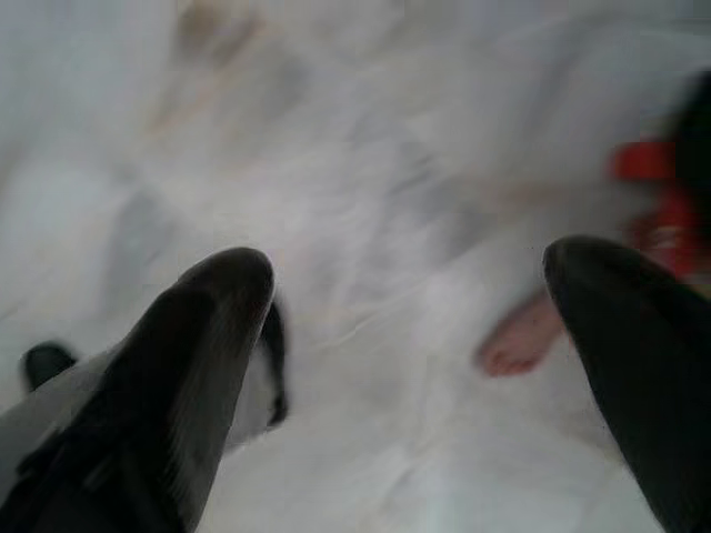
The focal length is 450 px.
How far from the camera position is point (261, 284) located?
0.10 meters

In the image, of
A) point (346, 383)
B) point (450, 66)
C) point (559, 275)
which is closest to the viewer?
point (559, 275)

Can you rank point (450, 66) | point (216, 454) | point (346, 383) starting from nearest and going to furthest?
1. point (216, 454)
2. point (346, 383)
3. point (450, 66)

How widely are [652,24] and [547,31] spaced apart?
21.3 cm

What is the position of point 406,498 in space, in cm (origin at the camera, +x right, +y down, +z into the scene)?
(7.0, 34.4, 65.1)

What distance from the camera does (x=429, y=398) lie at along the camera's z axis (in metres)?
0.66

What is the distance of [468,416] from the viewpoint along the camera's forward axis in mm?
666

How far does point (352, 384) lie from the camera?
2.131ft

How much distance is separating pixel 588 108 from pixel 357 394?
2.262 feet

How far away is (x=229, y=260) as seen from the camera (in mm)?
93

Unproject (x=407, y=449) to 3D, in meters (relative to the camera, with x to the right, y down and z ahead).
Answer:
(0.072, 0.275, 0.654)

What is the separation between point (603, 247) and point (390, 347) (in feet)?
1.91

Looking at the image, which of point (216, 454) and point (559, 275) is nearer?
point (216, 454)

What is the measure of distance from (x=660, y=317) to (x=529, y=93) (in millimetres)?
890

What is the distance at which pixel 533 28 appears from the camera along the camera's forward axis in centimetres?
85.4

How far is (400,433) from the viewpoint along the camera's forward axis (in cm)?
65.4

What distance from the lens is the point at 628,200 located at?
0.86m

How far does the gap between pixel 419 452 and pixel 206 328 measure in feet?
2.16

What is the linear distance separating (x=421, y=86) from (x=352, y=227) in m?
0.31

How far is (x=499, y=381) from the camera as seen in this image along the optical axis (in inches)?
26.38

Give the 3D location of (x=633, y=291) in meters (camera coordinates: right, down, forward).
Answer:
(0.046, 0.005, 0.074)

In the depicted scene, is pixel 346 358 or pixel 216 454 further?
pixel 346 358

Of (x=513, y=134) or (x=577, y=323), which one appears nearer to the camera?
(x=577, y=323)
